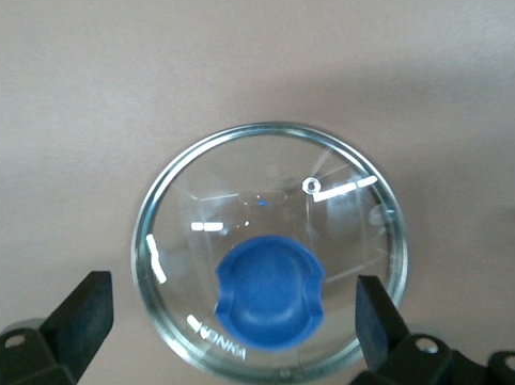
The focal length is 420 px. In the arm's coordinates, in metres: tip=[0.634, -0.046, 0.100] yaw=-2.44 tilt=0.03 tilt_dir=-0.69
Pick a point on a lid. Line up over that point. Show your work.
Lid: at (261, 225)
Going straight down, the gripper lands at: (241, 259)
Offset right in the picture ≈ 0.010 m
Offset up in the picture ≈ 0.004 m
Picture right, in the arm's axes = (cos(yaw), sin(yaw)) = (cos(-2.44), sin(-2.44)) = (-0.764, -0.645)
Picture up, in the arm's axes = (-sin(yaw), cos(yaw)) = (0.645, -0.764)
Move = offset right * picture right + offset up * picture up = 0.010 * (-0.764, -0.645) + 0.004 * (0.645, -0.764) = (-0.005, -0.010) m
Target = tip + move = (0.634, -0.046) + (-0.005, -0.010) = (0.629, -0.056) m
Distance to move = sqrt((-0.005)^2 + (-0.010)^2) = 0.011 m
Lined up before moving (within 0.02 m)? 0.011 < 0.02, so yes
